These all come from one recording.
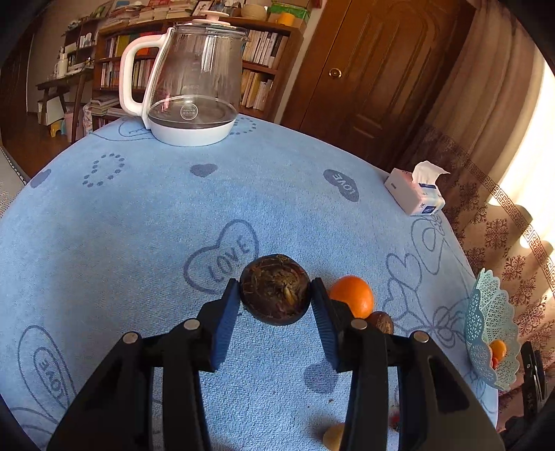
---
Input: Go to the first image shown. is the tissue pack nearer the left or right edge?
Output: right
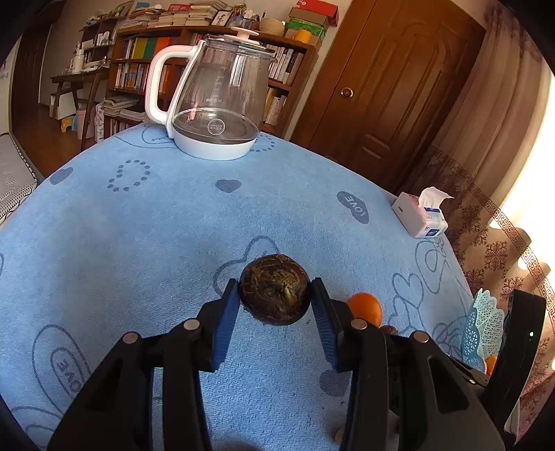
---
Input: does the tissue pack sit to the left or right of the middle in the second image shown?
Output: right
